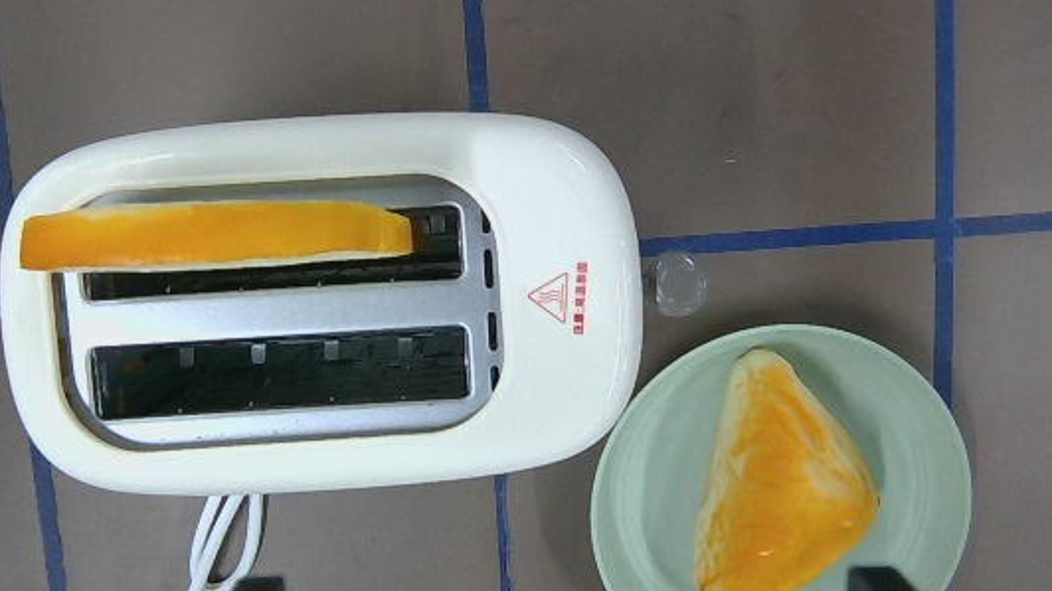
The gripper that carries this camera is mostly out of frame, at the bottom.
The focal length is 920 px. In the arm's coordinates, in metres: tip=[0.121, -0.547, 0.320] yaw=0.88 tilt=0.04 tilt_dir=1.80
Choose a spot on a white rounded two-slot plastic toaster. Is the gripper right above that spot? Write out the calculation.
White rounded two-slot plastic toaster: pixel (473, 356)
Spot straight below the gripper: (518, 390)
Error right in the image ≈ -0.015 m
Error up in the image ≈ 0.012 m
Image right, in the arm's axes = (cos(yaw), sin(yaw)) = (cos(0.88), sin(0.88)) = (0.637, 0.771)
Image up, in the arm's axes = (-sin(yaw), cos(yaw)) = (-0.771, 0.637)
Move = error right × image right + error up × image up = -0.015 × (0.637, 0.771) + 0.012 × (-0.771, 0.637) = (-0.019, -0.004) m
New position = tip + move = (0.121, -0.547) + (-0.019, -0.004) = (0.102, -0.551) m
Distance to move = √((-0.019)² + (-0.004)²) = 0.019 m
Lined up (within 0.02 m)? 0.019 < 0.02, so yes
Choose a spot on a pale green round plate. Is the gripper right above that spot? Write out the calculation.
Pale green round plate: pixel (653, 467)
Spot straight below the gripper: (518, 390)
Error right in the image ≈ 0.078 m
Error up in the image ≈ -0.081 m
Image right, in the arm's axes = (cos(yaw), sin(yaw)) = (cos(0.88), sin(0.88)) = (0.637, 0.771)
Image up, in the arm's axes = (-sin(yaw), cos(yaw)) = (-0.771, 0.637)
Move = error right × image right + error up × image up = 0.078 × (0.637, 0.771) + (-0.081) × (-0.771, 0.637) = (0.112, 0.009) m
New position = tip + move = (0.121, -0.547) + (0.112, 0.009) = (0.233, -0.538) m
Distance to move = √(0.112² + 0.009²) = 0.112 m
Lined up (within 0.02 m)? 0.112 ≥ 0.02, so no
